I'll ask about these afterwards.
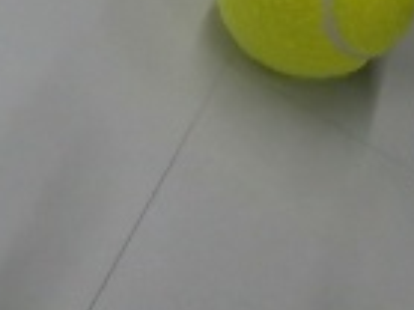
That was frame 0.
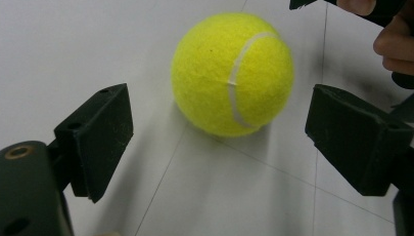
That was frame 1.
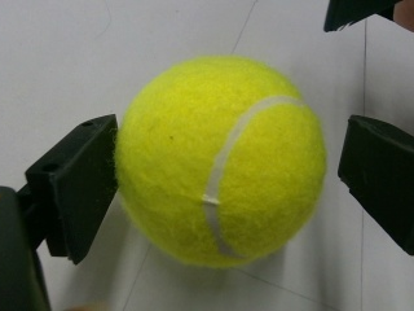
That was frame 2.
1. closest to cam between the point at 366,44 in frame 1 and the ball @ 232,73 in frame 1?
That would be the ball @ 232,73 in frame 1.
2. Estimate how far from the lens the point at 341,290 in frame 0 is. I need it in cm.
19.7 cm.
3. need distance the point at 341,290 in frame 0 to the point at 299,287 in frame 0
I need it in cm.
That's roughly 1.4 cm.
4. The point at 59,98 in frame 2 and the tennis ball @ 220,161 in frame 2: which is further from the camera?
The point at 59,98 in frame 2, it's more distant.
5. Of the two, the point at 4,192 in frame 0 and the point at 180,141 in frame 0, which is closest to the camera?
The point at 4,192 in frame 0, I think.
